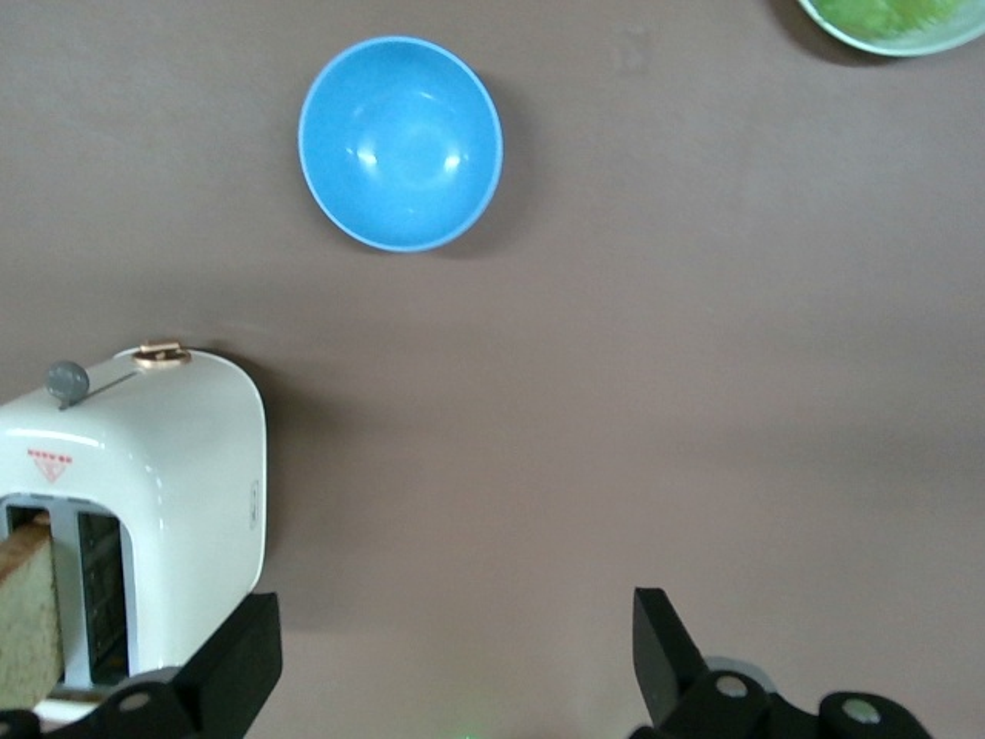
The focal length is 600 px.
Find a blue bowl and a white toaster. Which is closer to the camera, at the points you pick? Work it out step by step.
Blue bowl: at (397, 131), depth: about 43.7 cm
White toaster: at (145, 468), depth: about 35.5 cm
Depths: 35.5 < 43.7
Answer: white toaster
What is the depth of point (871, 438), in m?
0.506
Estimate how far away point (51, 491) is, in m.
0.349
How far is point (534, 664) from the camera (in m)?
0.578
